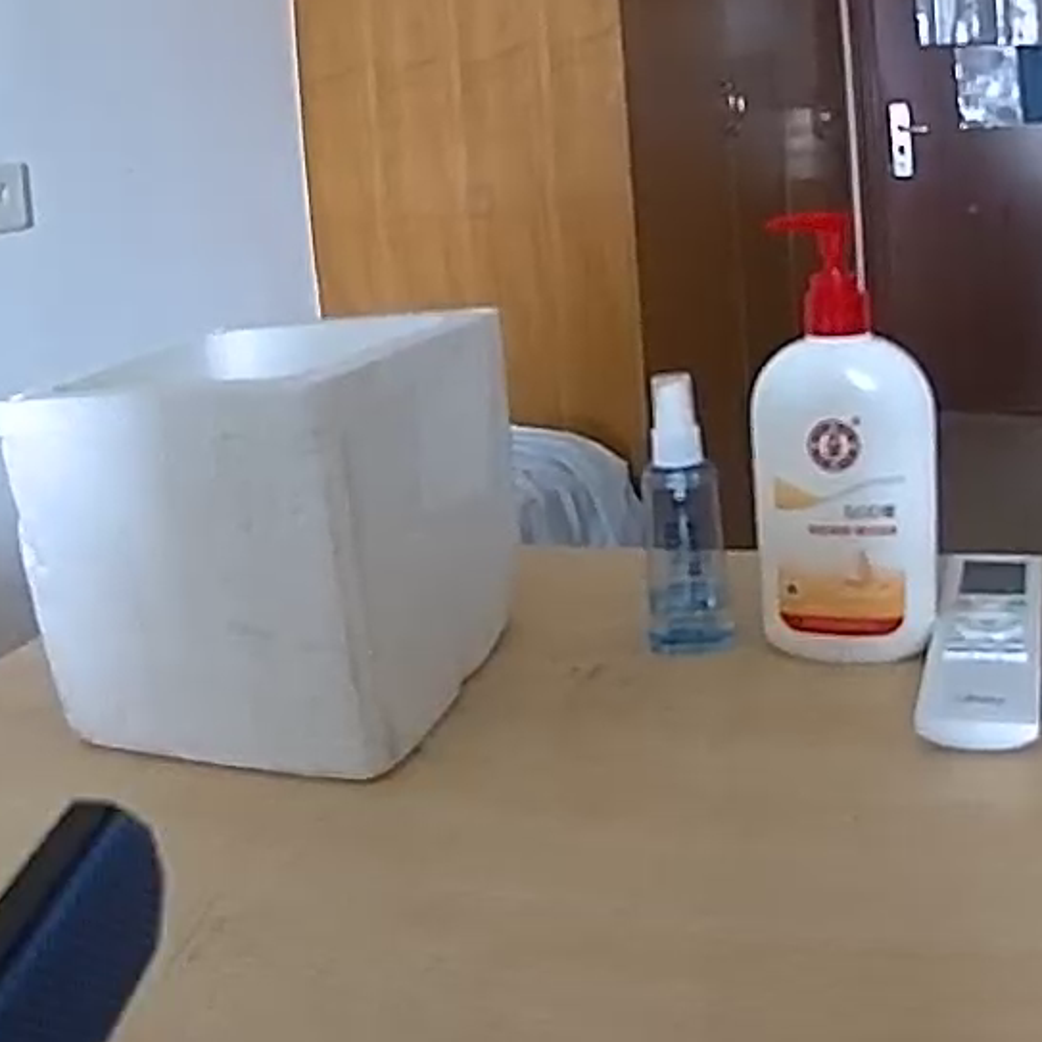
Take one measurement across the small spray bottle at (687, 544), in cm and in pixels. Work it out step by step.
Actual size ~ 13.1 cm
Opposite edges: (683, 372), (691, 650)
Apparent size = sqrt((691 - 683)**2 + (650 - 372)**2) = 278 px
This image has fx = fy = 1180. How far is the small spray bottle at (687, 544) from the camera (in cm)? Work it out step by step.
Depth = focal length * actual size / apparent size = 1180 * 13.1 / 278 = 55.6 cm
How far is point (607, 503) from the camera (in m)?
1.824
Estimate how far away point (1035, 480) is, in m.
3.388
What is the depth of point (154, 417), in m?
0.423
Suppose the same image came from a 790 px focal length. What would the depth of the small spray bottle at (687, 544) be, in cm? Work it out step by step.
Depth = focal length * actual size / apparent size = 790 * 13.1 / 278 = 37.2 cm
